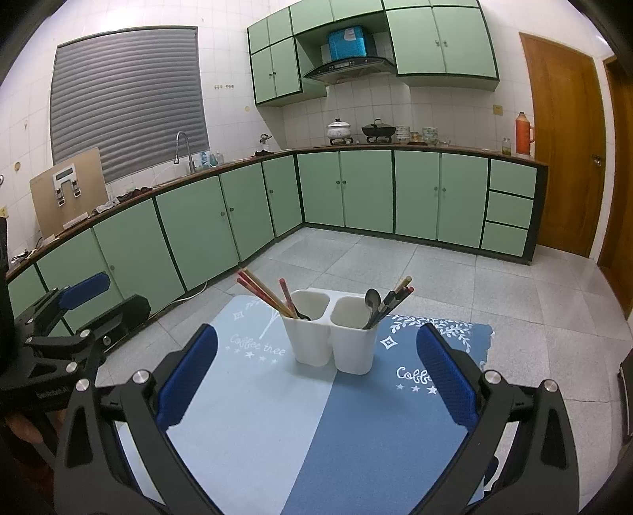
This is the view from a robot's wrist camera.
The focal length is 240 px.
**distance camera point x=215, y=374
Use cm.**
I'd estimate 40.1 cm.

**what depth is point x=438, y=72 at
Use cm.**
Approximately 120.0 cm.

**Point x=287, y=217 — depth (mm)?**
The camera is 2256 mm from point x=287, y=217.

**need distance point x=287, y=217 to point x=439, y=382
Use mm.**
Close to 2240 mm.

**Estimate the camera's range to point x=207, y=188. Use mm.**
Point x=207, y=188 sits about 1479 mm away.

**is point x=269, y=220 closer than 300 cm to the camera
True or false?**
True

